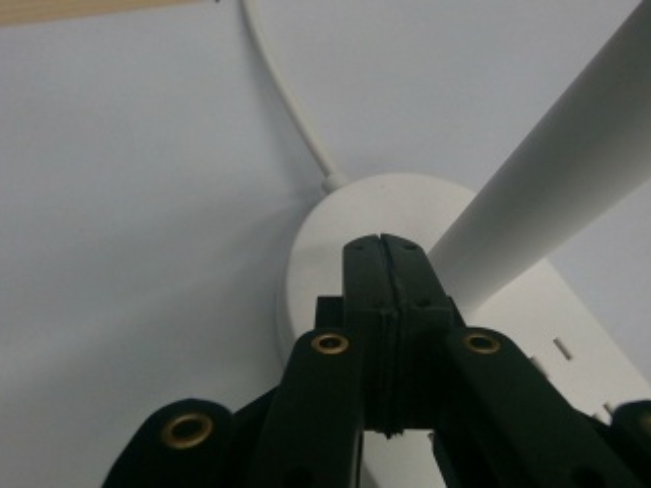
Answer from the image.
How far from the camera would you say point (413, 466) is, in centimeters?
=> The camera is 10.0 centimeters from point (413, 466).
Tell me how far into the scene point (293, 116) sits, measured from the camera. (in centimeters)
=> Around 20.0 centimeters.
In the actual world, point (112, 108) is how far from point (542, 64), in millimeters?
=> About 249 millimeters apart.
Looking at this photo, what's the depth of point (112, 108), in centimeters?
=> I'd say 19.4 centimeters.
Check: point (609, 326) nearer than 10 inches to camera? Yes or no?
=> yes
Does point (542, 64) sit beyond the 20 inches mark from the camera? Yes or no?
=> no
